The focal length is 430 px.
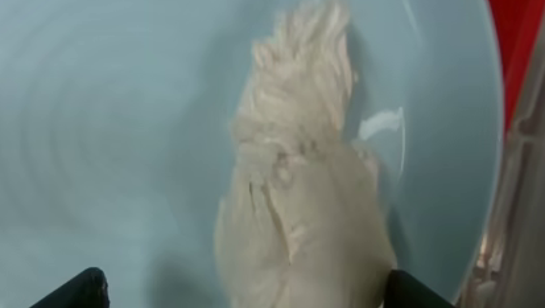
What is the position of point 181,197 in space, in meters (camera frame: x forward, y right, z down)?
(0.117, -0.025, 0.012)

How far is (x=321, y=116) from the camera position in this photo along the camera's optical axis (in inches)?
4.42

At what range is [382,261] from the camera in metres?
0.10

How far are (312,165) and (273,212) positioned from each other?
0.01 m

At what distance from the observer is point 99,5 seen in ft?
0.35

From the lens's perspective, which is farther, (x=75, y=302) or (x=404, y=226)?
(x=404, y=226)

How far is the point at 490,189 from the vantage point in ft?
0.38

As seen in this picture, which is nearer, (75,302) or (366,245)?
(75,302)

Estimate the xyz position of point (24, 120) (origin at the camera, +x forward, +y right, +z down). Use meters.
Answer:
(0.105, -0.064, -0.008)

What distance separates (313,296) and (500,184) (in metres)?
0.07

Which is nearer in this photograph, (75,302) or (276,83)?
(75,302)

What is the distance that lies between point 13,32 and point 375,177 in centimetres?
10.3

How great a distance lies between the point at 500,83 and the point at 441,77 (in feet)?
0.05

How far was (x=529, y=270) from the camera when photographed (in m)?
0.14

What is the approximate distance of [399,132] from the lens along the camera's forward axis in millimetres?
125

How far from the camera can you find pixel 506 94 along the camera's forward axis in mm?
124

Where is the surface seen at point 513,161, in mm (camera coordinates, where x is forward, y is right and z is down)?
(130, 71, 2)

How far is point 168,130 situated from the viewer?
0.11 meters

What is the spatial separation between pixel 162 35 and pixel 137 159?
0.111 feet

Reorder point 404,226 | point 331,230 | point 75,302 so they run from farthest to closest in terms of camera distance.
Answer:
point 404,226
point 331,230
point 75,302

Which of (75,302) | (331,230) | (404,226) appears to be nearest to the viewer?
(75,302)

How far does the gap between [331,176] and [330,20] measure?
43 millimetres

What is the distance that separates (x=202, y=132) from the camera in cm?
11.6
